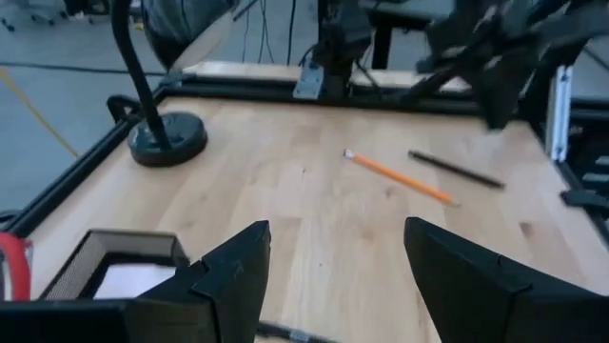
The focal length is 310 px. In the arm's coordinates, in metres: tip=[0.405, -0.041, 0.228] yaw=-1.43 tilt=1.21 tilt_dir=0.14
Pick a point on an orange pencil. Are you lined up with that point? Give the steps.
Orange pencil: pixel (358, 158)
Going straight down, the gripper lands: below the image
Gap right in the image ≈ 0.071 m
Gap up in the image ≈ 0.322 m
Image right, in the arm's axes = (cos(yaw), sin(yaw)) = (cos(-1.43), sin(-1.43)) = (0.140, -0.990)
Image up, in the arm's axes = (-sin(yaw), cos(yaw)) = (0.990, 0.140)
Move = gap right · image right + gap up · image up = 0.071 · (0.140, -0.990) + 0.322 · (0.990, 0.140) = (0.329, -0.025) m
New position = tip + move = (0.405, -0.041) + (0.329, -0.025) = (0.734, -0.066) m
Length of the move = √(0.329² + (-0.025)²) = 0.330 m
Lined up (within 0.02 m)? 0.330 ≥ 0.02, so no
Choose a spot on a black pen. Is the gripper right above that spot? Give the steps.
Black pen: pixel (460, 171)
Going straight down, the gripper lands: below the image
Gap right in the image ≈ 0.222 m
Gap up in the image ≈ 0.290 m
Image right, in the arm's axes = (cos(yaw), sin(yaw)) = (cos(-1.43), sin(-1.43)) = (0.140, -0.990)
Image up, in the arm's axes = (-sin(yaw), cos(yaw)) = (0.990, 0.140)
Move = gap right · image right + gap up · image up = 0.222 · (0.140, -0.990) + 0.290 · (0.990, 0.140) = (0.318, -0.179) m
New position = tip + move = (0.405, -0.041) + (0.318, -0.179) = (0.723, -0.220) m
Length of the move = √(0.318² + (-0.179)²) = 0.365 m
Lined up (within 0.02 m)? 0.365 ≥ 0.02, so no
